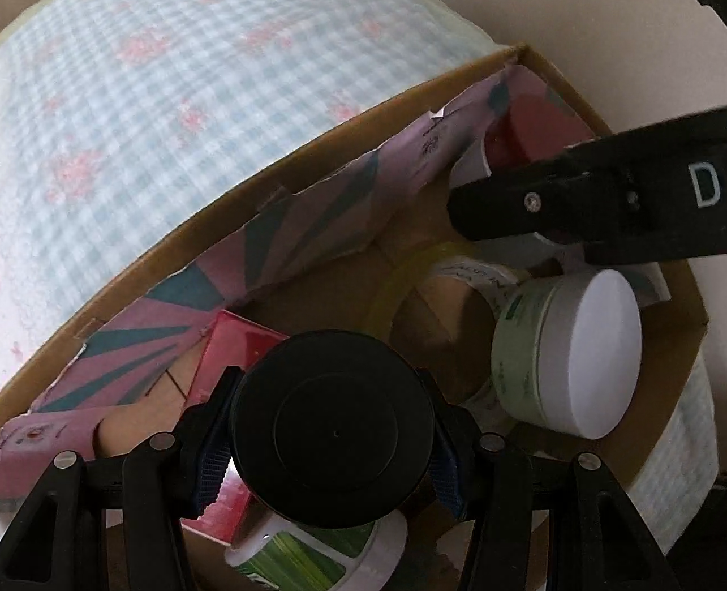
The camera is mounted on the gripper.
Question: Which is at less depth: the spot at (x=305, y=566) or the spot at (x=550, y=479)? Reply in plain English.
Answer: The spot at (x=550, y=479) is nearer.

Question: Which is at less depth: the spot at (x=552, y=382) or the spot at (x=302, y=260)? Reply in plain English.
Answer: The spot at (x=552, y=382) is nearer.

Question: Which is at less depth: the spot at (x=283, y=141) or the spot at (x=143, y=350)? Reply in plain English.
Answer: The spot at (x=143, y=350) is nearer.

Question: Say the depth of the spot at (x=591, y=288). Give it in inches. Reply in plain English.
Answer: It's roughly 4.2 inches from the lens.

